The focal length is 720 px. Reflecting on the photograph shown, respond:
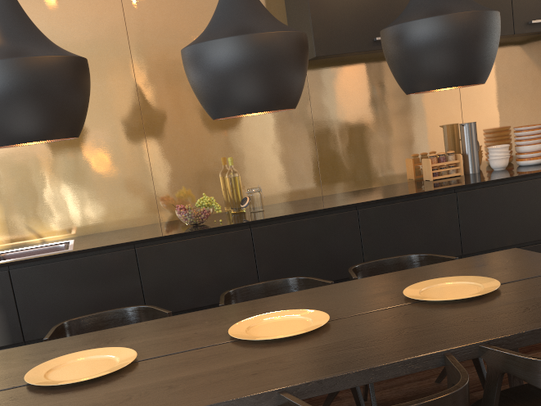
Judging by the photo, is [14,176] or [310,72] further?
[310,72]

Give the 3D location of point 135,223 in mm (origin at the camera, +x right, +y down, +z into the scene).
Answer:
(-832, 132, 4516)

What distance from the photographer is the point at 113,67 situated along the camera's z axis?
4.44 metres

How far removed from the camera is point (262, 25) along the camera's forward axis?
2256 mm

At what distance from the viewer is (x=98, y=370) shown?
2.31 metres

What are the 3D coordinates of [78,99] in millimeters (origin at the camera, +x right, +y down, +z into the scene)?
(-560, -300, 2188)

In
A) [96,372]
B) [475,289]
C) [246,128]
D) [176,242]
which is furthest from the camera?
[246,128]

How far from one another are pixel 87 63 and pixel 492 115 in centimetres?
351

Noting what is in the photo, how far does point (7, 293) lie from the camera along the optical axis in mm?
3688

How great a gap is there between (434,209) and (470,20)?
1992 millimetres

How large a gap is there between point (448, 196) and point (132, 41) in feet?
6.87

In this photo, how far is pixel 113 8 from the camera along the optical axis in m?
4.42

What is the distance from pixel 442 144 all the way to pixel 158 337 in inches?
118

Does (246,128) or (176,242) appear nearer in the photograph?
(176,242)

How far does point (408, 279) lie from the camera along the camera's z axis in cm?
295

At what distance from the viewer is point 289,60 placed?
2259mm

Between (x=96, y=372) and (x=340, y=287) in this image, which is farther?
(x=340, y=287)

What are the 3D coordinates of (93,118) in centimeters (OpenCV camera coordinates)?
(-105, -50, 442)

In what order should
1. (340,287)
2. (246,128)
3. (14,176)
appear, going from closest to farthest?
(340,287), (14,176), (246,128)

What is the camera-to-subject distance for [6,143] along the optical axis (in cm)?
212

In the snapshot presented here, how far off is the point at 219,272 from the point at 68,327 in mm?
1016

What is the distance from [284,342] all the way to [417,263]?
1.37m

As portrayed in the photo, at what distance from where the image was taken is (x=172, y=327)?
2720 millimetres
